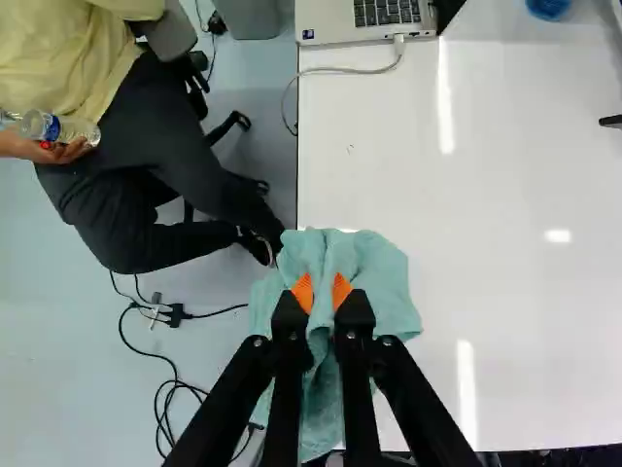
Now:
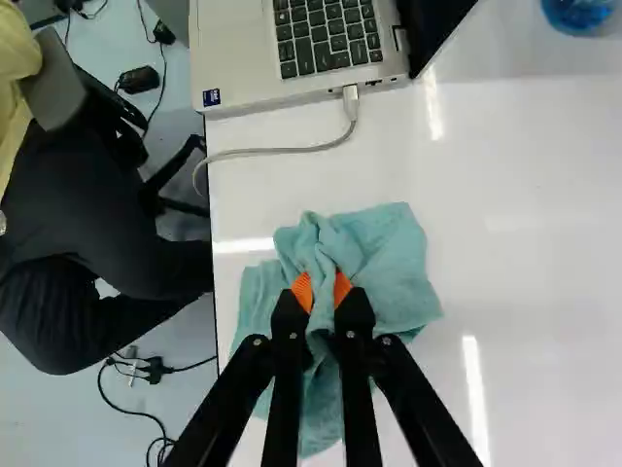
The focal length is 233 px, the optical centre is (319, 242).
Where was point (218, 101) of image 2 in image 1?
[312, 37]
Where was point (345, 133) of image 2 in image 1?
[393, 62]
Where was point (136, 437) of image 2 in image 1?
[147, 378]
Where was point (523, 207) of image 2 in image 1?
[505, 115]
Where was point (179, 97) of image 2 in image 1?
[225, 80]
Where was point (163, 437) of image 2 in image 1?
[174, 379]
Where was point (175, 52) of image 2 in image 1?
[225, 41]
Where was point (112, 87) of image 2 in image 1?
hidden
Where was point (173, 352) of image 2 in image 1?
[194, 300]
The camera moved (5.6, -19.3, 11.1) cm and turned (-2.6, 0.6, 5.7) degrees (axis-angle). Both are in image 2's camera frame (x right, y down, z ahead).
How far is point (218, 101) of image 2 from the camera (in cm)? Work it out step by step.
Match in image 1: (312, 37)
Lens distortion: small
With the camera's turn undone = (312, 37) rotated by (2.6, -0.6, -5.7) degrees = (287, 19)
Shift in y = 19 - 101 = -82 px
Pixels from centre = 19 - 242 = -223 px
Depth = (focal length * move down - pixels from centre * move ahead) / shift = (233 * (-19.3) - (-223) * 11.1) / (-82) = (-4496.9 - (-2475.3)) / (-82) = -2021.6 / (-82) = 24.7 cm
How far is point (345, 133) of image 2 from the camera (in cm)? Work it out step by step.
Match in image 1: (393, 62)
Lens distortion: small
With the camera's turn undone = (393, 62) rotated by (2.6, -0.6, -5.7) degrees = (374, 38)
Shift in y = 38 - 133 = -95 px
Pixels from centre = 38 - 242 = -204 px
Depth = (focal length * move down - pixels from centre * move ahead) / shift = (233 * (-19.3) - (-204) * 11.1) / (-95) = (-4496.9 - (-2264.4)) / (-95) = -2232.5 / (-95) = 23.5 cm
